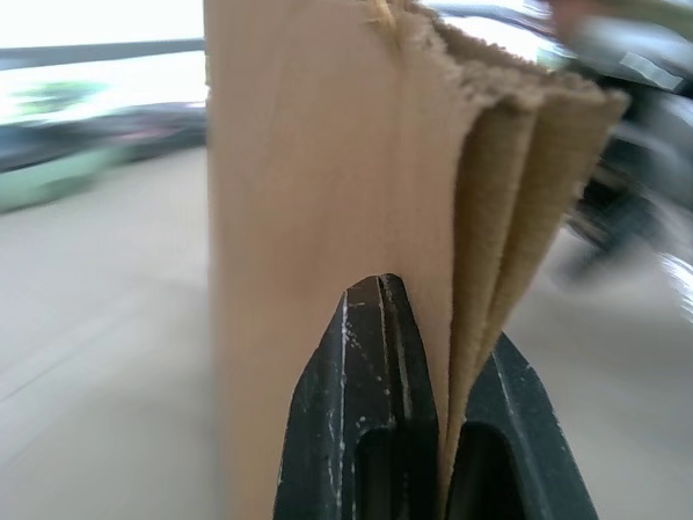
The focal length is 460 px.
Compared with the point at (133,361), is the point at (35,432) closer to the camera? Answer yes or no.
yes
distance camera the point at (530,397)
6.1 cm
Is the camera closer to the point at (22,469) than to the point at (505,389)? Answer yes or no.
no
